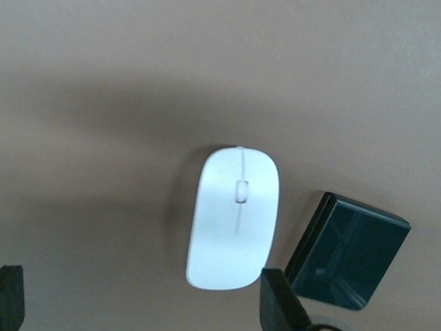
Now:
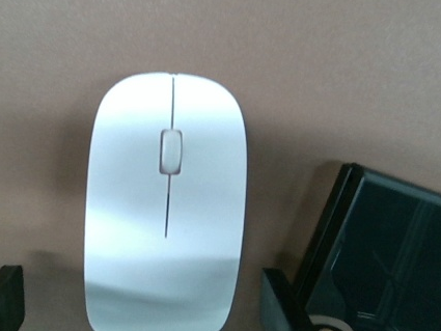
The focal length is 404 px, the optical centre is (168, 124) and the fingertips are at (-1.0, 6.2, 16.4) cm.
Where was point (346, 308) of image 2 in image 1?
[309, 267]
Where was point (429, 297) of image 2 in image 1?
[361, 262]
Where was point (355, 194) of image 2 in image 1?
[331, 211]
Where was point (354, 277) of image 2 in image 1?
[320, 247]
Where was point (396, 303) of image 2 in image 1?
[344, 261]
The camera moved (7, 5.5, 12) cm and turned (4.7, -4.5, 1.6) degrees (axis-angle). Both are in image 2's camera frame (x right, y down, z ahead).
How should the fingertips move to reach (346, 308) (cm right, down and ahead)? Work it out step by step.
In image 1: (309, 267)
Lens distortion: too large to triangulate
Depth by eye ≈ 15.8 cm
Right of the camera = (x - centre x) * depth / focal length = (346 - 168) * 15.8 / 404 = 7.0 cm
Down from the camera = (y - centre y) * depth / focal length = (308 - 124) * 15.8 / 404 = 7.2 cm
Offset = (right, down, depth) - fingertips = (7.0, 7.2, 15.8) - (-1.0, 6.2, 16.4) = (8.0, 1.0, -0.6) cm
If I closed now, would that point be between the fingertips? no
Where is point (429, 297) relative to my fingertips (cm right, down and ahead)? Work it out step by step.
In image 1: (361, 262)
Lens distortion: small, but the point shifts too little to triangulate reliably
Depth by eye ≈ 15.9 cm
Right of the camera ≈ 10.4 cm
Down from the camera ≈ 6.9 cm
Offset = (right, down, depth) - fingertips = (10.4, 6.9, 15.9) - (-1.0, 6.2, 16.4) = (11.4, 0.7, -0.5) cm
If I closed now, would that point be between the fingertips? no
